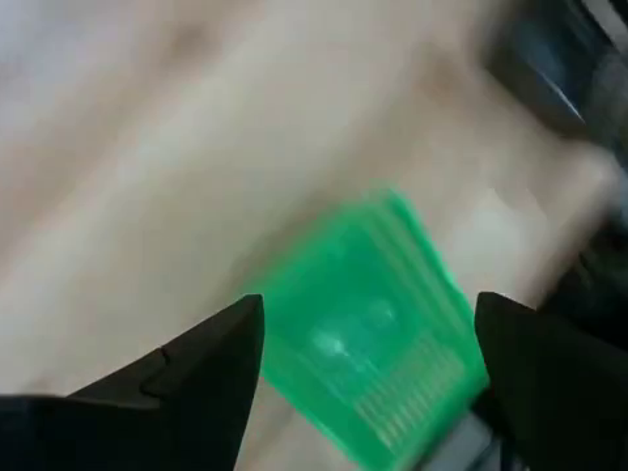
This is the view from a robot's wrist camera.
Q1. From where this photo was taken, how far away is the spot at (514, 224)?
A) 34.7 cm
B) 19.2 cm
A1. A

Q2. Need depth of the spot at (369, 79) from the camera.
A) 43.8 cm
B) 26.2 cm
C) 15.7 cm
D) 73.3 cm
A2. B

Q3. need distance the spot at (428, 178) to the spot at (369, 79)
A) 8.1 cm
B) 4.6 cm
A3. A

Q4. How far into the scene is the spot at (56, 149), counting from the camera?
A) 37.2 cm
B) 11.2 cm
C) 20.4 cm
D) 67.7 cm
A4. C

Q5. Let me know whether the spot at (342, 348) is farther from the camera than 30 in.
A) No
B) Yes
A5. A

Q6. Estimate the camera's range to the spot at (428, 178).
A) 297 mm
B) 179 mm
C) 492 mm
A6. A

